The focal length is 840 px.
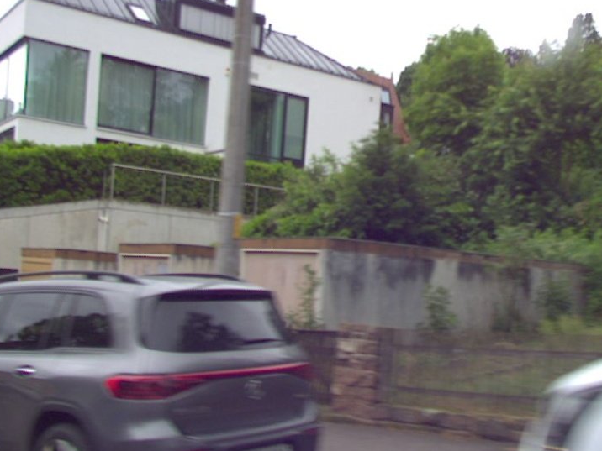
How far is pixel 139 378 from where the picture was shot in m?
4.97

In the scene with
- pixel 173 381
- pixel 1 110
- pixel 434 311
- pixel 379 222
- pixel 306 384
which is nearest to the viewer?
pixel 173 381

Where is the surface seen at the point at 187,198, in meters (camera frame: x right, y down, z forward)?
(-3.22, -0.72, 24.58)

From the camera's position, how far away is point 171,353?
16.7 feet

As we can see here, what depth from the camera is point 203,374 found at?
5.10 m

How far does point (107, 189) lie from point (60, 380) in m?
18.7

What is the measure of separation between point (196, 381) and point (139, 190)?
19154 mm

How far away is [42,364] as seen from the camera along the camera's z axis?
5.64 meters

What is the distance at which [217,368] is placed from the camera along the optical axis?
519cm

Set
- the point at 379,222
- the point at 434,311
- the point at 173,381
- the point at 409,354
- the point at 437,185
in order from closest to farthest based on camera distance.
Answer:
the point at 173,381
the point at 409,354
the point at 434,311
the point at 379,222
the point at 437,185

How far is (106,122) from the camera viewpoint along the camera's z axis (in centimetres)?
3111

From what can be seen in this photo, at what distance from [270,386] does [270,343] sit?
0.29 meters

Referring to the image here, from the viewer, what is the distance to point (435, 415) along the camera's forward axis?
858cm

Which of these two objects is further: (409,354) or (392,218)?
(392,218)

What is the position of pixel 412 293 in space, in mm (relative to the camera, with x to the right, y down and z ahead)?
(1806, 1068, 13384)

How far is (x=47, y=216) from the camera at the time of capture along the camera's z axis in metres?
22.6

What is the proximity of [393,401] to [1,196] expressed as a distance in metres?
16.1

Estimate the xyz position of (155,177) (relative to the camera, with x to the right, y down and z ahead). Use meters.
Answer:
(-4.03, -1.27, 23.98)

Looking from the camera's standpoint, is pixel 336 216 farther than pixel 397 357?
Yes

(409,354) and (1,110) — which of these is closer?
(409,354)

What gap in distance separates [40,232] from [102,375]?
1831 centimetres

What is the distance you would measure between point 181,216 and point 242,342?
1880 centimetres

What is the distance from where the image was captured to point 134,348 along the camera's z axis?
514 centimetres
